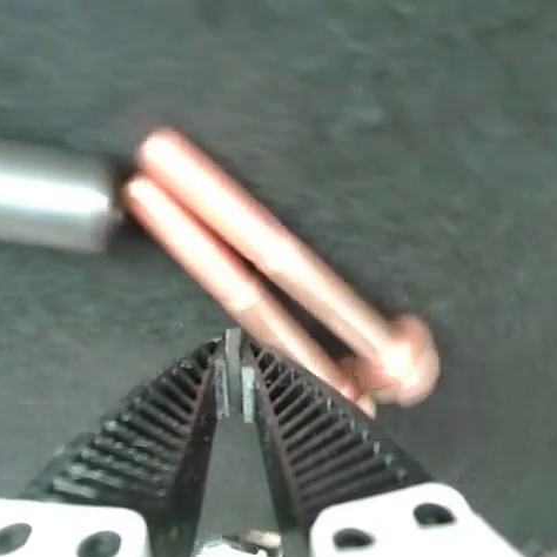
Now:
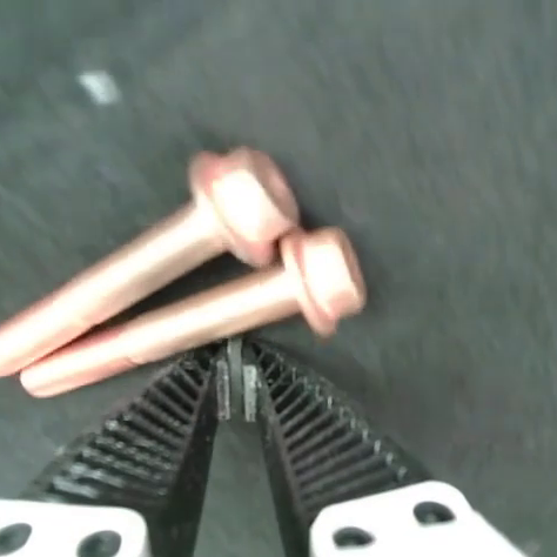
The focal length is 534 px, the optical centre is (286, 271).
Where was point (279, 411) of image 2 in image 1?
on the gripper
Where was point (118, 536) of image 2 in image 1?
on the gripper
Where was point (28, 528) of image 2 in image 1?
on the gripper
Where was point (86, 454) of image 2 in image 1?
on the gripper
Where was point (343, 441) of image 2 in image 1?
on the gripper
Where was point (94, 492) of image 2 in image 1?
on the gripper
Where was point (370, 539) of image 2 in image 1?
on the gripper
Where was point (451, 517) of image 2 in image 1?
on the gripper
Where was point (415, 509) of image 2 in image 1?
on the gripper
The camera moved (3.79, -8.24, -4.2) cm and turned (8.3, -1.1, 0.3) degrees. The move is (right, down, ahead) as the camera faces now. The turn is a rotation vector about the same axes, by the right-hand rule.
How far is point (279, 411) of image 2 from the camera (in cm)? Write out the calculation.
Match in image 1: it moves with the camera, so can't triangulate
Depth ≈ 10.4 cm
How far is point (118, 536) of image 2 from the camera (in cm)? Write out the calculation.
Match in image 1: it moves with the camera, so can't triangulate
Depth ≈ 7.0 cm
